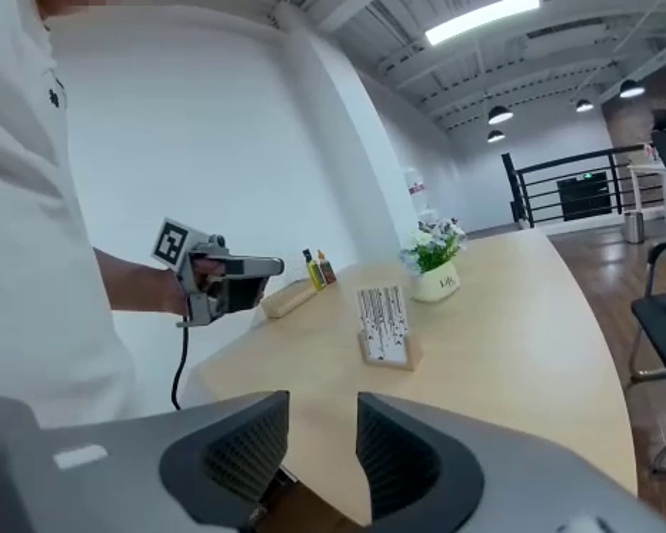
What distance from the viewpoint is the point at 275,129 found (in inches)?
44.33

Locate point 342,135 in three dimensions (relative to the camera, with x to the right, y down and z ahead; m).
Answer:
(0.068, -0.880, 1.343)

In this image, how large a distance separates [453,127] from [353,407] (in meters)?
6.216

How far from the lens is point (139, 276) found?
0.816ft

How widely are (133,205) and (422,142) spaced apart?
4.210 metres

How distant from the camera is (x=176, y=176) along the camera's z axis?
713 mm

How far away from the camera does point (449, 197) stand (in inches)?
151.47

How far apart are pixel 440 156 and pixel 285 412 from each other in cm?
517.9

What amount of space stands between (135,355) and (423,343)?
824 millimetres

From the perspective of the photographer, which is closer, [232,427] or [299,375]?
[232,427]

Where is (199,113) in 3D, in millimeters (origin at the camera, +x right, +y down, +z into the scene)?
(-613, -737, 810)

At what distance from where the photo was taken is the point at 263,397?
0.296 feet

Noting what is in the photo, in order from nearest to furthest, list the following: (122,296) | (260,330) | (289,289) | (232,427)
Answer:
(232,427) < (122,296) < (260,330) < (289,289)

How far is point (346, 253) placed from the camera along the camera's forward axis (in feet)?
4.442

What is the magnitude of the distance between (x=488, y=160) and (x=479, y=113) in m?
1.116

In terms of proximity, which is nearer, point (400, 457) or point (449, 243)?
point (400, 457)

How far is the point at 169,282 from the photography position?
0.268 m

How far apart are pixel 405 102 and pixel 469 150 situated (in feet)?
7.103

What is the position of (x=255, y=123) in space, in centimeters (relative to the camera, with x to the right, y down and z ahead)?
(-41.0, -78.4, 103.0)

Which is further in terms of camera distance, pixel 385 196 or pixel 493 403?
pixel 385 196

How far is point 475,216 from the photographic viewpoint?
15.423ft

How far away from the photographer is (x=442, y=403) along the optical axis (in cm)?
22.9

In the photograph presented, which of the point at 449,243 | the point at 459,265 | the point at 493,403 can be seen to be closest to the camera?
the point at 493,403
